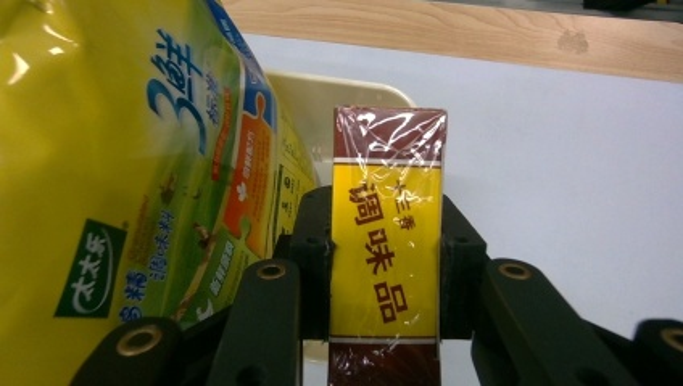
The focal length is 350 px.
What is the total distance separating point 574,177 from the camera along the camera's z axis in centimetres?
24.6

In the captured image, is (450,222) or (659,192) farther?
(659,192)

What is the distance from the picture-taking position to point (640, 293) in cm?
22.1

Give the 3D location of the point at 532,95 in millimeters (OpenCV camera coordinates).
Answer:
(146, -74, 266)

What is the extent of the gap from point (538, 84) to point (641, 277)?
151mm

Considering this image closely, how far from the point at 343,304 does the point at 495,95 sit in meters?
0.245

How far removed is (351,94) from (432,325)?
0.134m

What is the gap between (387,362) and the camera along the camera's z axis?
0.078 meters

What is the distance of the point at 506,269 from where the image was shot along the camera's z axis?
0.239 ft

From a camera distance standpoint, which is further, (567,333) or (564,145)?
(564,145)

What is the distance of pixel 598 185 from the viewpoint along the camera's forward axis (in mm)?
242

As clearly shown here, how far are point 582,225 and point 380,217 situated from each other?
0.221m

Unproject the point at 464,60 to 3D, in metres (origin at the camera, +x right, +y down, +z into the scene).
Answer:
(0.099, -0.106, 0.280)

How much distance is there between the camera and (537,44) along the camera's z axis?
0.301m

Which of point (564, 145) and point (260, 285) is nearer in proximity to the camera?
point (260, 285)

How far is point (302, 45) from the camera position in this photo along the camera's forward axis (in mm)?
300

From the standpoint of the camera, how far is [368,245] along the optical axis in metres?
0.079
